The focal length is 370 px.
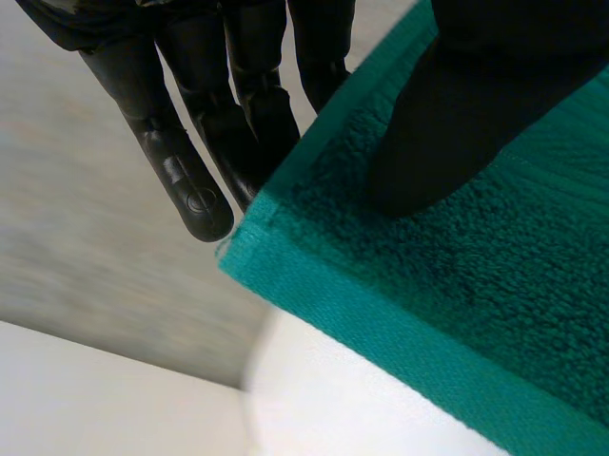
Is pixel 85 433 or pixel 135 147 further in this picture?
pixel 135 147

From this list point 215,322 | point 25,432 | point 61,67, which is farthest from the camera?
point 215,322

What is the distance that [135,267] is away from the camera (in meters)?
0.59

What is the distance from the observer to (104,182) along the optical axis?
552 millimetres

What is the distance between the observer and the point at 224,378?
65.0 cm

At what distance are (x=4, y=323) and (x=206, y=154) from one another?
0.38 m

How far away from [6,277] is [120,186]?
0.21 meters

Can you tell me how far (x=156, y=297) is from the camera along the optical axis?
607 mm

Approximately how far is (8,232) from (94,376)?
0.785ft

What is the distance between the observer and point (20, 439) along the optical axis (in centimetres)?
39.3

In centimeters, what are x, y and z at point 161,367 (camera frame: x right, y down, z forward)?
(-24.4, 23.1, 62.8)

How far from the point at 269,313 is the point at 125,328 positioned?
0.24m

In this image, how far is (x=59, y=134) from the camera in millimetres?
523

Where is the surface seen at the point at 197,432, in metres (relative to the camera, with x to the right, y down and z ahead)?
(-0.147, 0.276, 0.506)

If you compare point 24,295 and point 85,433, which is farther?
point 24,295

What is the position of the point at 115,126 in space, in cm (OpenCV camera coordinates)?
(-27.8, -15.3, 54.4)

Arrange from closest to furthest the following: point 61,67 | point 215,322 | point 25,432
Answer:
point 25,432
point 61,67
point 215,322

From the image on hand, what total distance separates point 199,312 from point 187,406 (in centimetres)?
14.9

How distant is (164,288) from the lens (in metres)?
0.61

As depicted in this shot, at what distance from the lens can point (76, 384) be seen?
493 millimetres

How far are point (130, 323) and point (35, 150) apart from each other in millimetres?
292

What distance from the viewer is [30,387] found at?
0.46m

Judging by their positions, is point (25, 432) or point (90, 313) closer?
point (25, 432)
